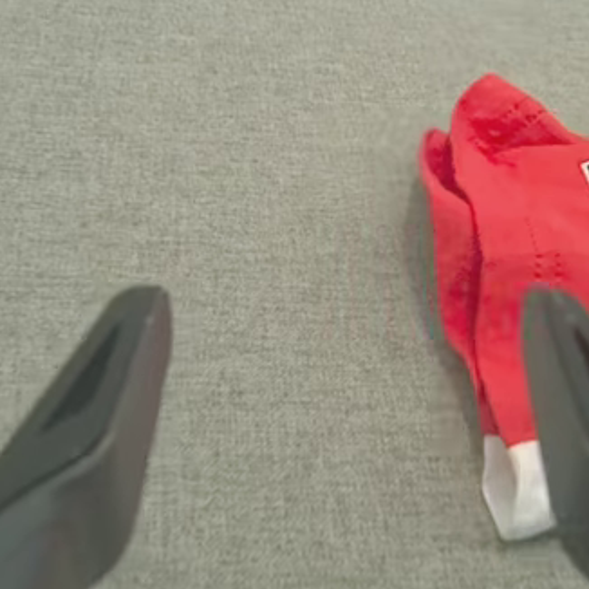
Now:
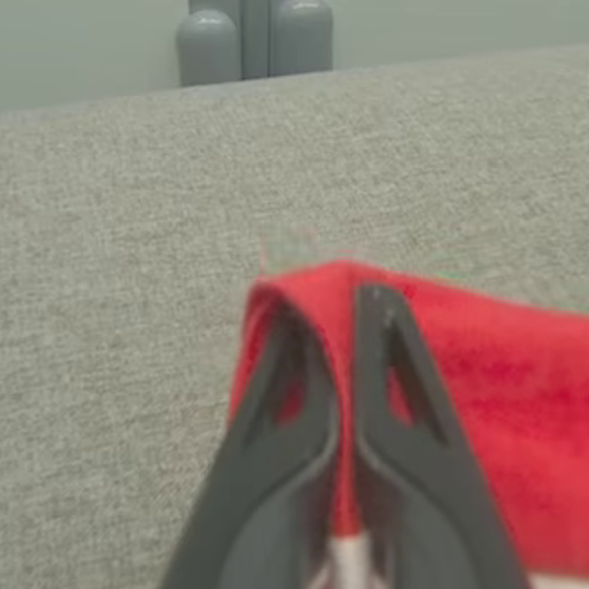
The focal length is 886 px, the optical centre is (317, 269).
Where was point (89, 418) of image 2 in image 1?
[333, 44]
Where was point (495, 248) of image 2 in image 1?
[579, 30]
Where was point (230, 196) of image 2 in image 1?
out of view
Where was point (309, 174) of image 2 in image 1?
out of view
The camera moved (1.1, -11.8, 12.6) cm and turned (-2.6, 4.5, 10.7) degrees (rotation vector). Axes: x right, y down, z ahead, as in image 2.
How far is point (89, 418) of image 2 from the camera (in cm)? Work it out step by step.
In image 1: (333, 44)
Lens distortion: small
Without the rotation = (333, 44) rotated by (2.6, -4.5, -10.7) degrees = (217, 8)
Disparity in y = 8 - 418 = -410 px
Pixels from centre = 8 - 269 = -261 px
Depth = (focal length * move down - pixels from centre * move ahead) / disparity = (886 * (-11.8) - (-261) * 12.6) / (-410) = (-10454.8 - (-3288.6)) / (-410) = -7166.2 / (-410) = 17.5 cm
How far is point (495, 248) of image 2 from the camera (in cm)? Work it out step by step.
In image 1: (579, 30)
Lens distortion: small
Without the rotation = (579, 30) rotated by (2.6, -4.5, -10.7) degrees = (456, -47)
Disparity in y = -47 - 248 = -295 px
Pixels from centre = -47 - 269 = -316 px
Depth = (focal length * move down - pixels from centre * move ahead) / disparity = (886 * (-11.8) - (-316) * 12.6) / (-295) = (-10454.8 - (-3981.6)) / (-295) = -6473.2 / (-295) = 21.9 cm
